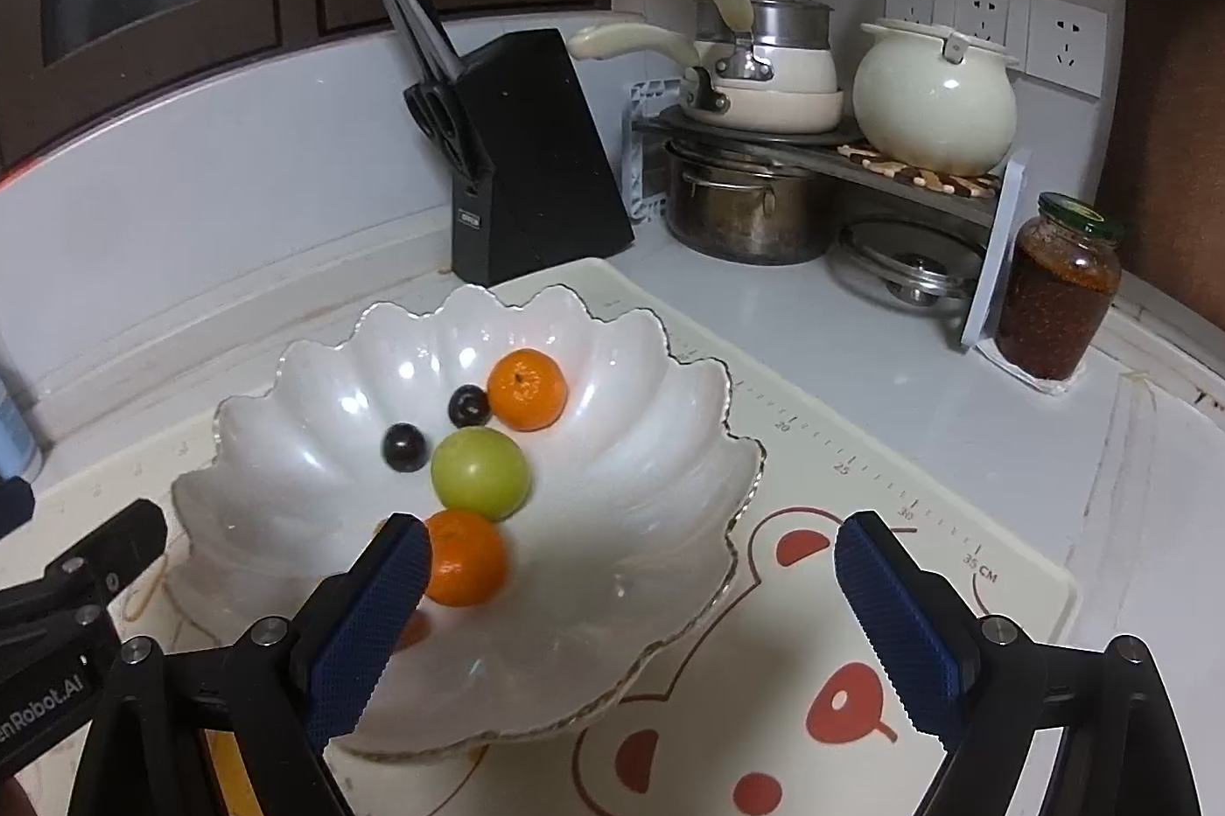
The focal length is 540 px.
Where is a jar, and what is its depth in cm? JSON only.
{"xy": [1058, 287], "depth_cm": 32.3}
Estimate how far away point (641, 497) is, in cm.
27.4
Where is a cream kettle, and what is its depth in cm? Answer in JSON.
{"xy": [930, 105], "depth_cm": 35.8}
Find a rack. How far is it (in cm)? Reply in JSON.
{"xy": [931, 191], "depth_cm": 36.4}
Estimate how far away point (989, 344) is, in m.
0.409
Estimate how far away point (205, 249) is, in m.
0.373
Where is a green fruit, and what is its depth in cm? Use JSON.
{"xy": [479, 472], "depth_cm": 24.7}
